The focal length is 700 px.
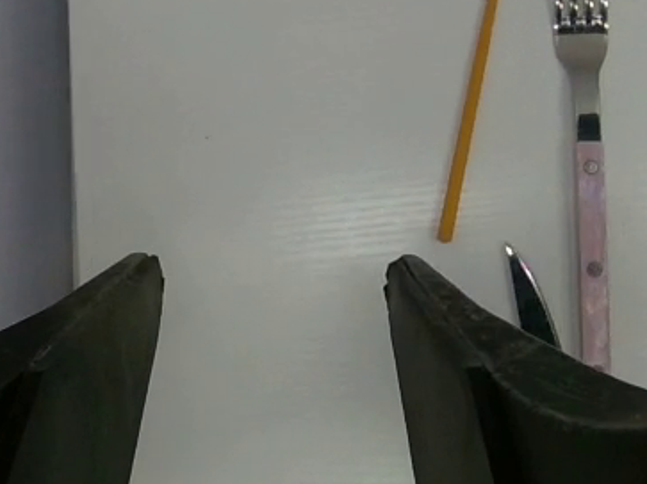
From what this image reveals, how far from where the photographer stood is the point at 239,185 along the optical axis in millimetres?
353

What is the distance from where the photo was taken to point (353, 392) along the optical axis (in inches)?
13.51

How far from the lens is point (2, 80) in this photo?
359 millimetres

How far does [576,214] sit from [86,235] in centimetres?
24.6

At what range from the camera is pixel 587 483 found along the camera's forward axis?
0.053m

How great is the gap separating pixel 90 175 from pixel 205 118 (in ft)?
0.231

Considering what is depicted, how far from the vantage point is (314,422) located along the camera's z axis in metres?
0.346

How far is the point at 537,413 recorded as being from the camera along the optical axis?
64 millimetres

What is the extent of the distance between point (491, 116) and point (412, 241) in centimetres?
7.0

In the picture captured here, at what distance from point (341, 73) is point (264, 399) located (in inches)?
6.54

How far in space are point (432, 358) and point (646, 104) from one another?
26.7 centimetres

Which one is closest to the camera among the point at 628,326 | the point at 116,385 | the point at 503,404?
the point at 503,404

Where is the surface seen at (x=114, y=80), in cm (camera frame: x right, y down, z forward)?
(-11.2, -8.6, 36.4)

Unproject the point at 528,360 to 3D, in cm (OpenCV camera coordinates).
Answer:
(2.5, 1.4, 8.9)

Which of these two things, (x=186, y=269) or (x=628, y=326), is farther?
(x=186, y=269)

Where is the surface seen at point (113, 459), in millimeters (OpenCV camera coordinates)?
(-35, 37, 119)

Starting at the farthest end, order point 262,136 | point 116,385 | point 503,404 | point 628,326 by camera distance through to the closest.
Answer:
1. point 262,136
2. point 628,326
3. point 116,385
4. point 503,404

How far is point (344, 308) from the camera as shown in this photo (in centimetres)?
34.4

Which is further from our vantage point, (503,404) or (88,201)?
(88,201)

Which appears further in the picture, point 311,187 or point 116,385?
point 311,187

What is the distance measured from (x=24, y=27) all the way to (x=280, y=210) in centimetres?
17.6

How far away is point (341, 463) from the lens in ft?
1.129

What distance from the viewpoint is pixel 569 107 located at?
1.073 feet
